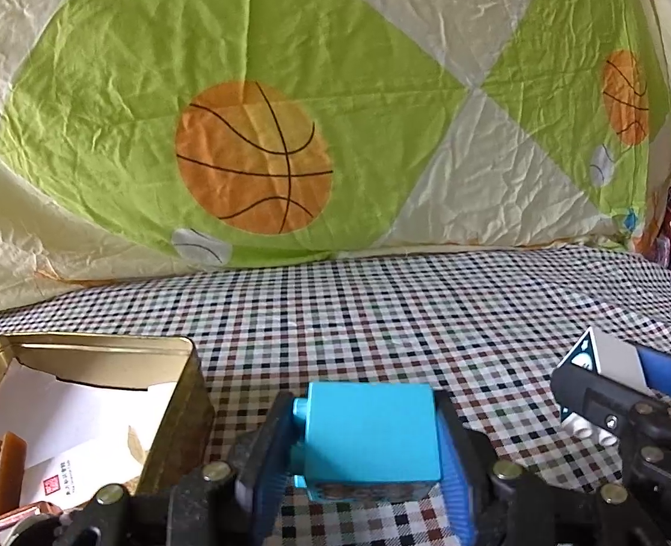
- depth to the open gold tin at <70, 372>: 21 cm
- the turquoise toy block at <371, 438> camera range: 9 cm
- the basketball-print quilt at <251, 77> depth: 31 cm
